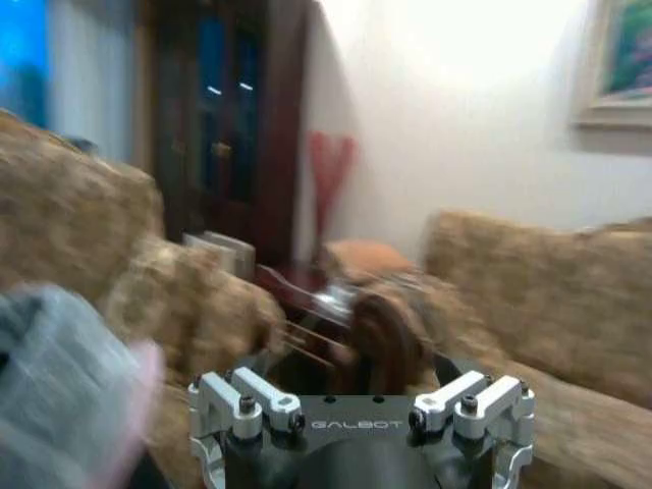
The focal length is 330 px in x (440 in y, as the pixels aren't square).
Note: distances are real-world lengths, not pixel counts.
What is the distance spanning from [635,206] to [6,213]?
2.562m

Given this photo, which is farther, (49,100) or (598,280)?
(49,100)

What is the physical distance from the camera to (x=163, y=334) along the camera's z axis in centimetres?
108.9

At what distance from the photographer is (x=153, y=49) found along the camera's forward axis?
2976 millimetres

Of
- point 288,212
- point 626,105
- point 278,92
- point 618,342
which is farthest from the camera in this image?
point 288,212

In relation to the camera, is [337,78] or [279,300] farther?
[337,78]

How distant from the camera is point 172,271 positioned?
115.2 centimetres

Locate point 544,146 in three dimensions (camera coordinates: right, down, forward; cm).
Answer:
(115.9, -41.7, 178.0)

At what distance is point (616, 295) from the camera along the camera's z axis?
1418mm

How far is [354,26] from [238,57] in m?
0.848

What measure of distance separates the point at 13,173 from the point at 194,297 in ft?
2.072

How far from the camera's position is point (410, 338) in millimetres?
1329

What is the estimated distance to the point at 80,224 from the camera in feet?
3.962

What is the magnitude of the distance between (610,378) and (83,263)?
6.995ft

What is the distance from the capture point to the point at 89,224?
1230mm

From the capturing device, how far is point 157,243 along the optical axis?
4.265 feet

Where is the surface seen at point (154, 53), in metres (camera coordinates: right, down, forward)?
(-1.584, -1.324, 2.971)

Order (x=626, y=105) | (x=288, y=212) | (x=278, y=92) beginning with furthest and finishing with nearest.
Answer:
(x=288, y=212) > (x=278, y=92) > (x=626, y=105)

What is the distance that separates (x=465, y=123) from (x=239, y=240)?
1646mm

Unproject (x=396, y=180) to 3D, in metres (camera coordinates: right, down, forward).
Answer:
(0.451, -0.346, 2.232)

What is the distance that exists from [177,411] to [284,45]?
1984mm

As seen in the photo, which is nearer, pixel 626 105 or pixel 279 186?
pixel 626 105

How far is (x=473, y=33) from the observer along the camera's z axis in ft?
6.334
